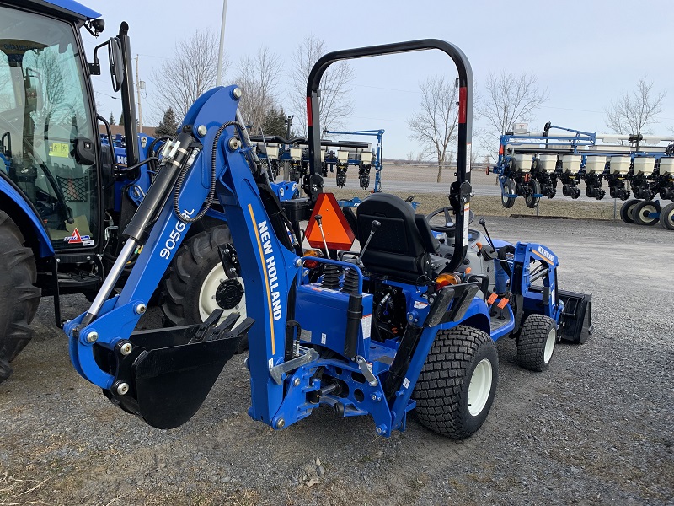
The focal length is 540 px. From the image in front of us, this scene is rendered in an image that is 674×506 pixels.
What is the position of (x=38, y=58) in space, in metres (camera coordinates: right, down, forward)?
(-2.28, -1.48, 4.12)

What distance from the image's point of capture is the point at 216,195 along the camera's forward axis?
115 inches

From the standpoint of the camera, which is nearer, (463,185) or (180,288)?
(463,185)

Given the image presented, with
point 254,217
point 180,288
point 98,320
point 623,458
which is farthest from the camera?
point 180,288

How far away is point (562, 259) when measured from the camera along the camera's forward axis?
33.4ft

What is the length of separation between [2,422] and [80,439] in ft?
1.88

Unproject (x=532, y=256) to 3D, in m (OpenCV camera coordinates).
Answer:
(1.75, 0.03, 4.85)

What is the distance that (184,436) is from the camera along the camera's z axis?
3.29 meters

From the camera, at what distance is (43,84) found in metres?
4.16

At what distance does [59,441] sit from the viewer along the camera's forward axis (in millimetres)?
3199

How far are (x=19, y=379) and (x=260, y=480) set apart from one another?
2.25 metres

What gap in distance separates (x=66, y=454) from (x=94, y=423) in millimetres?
370

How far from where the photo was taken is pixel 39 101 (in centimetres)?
412

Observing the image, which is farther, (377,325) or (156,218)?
(377,325)

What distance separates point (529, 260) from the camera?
15.6 feet

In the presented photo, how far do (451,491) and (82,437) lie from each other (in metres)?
2.18

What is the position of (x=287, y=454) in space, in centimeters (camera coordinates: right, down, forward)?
(-29, 117, 316)

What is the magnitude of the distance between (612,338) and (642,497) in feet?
9.67

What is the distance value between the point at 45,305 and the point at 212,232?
97.3 inches

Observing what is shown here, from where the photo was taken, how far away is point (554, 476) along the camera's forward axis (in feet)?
10.2

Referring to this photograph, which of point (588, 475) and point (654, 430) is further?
point (654, 430)

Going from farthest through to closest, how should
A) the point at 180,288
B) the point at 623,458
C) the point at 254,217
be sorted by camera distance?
the point at 180,288 → the point at 623,458 → the point at 254,217

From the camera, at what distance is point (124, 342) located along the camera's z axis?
219cm
